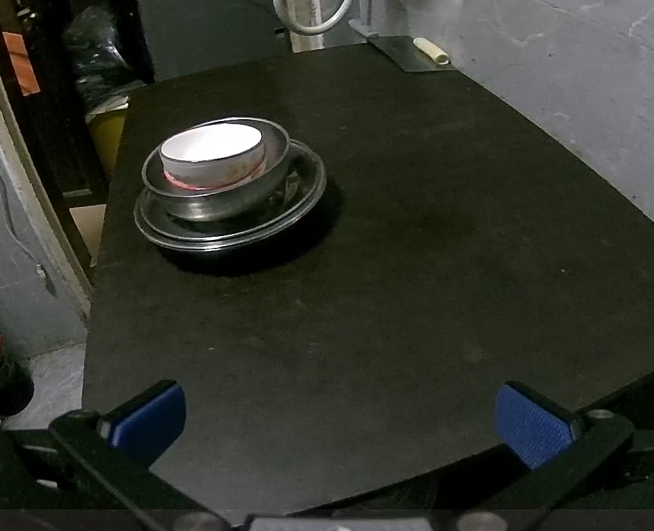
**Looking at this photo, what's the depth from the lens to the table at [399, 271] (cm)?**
Close to 35.8 centimeters.

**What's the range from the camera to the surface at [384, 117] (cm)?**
The surface at [384, 117] sits about 55.2 centimeters away.

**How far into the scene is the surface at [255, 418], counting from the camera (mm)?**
Approximately 276 millimeters.

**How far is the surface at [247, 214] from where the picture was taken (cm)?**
Somewhere near 37.2 centimeters.

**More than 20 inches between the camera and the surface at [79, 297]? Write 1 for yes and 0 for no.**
1

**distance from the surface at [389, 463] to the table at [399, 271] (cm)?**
Looks like 15.2 centimeters.

